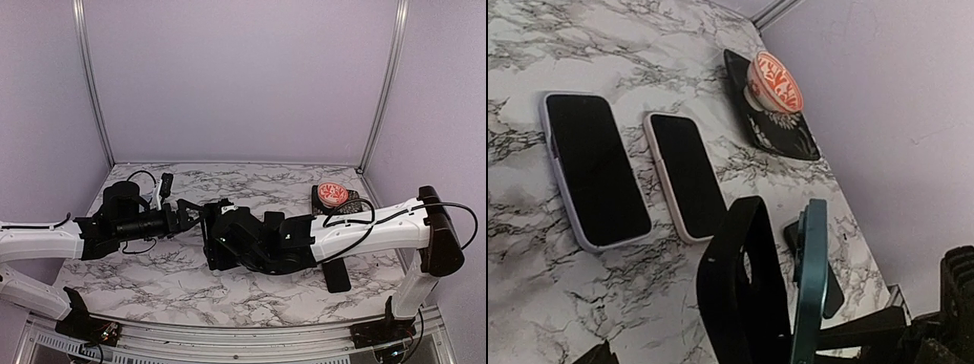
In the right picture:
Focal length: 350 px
Pick the farther one: the spot at pixel (508,178) or the spot at pixel (900,347).
the spot at pixel (508,178)
What is the depth value of the spot at pixel (840,63)? (Unit: cm)
75.7 centimeters
Depth estimate for the spot at pixel (813,169), please. (Unit: cm)
64.9 centimeters
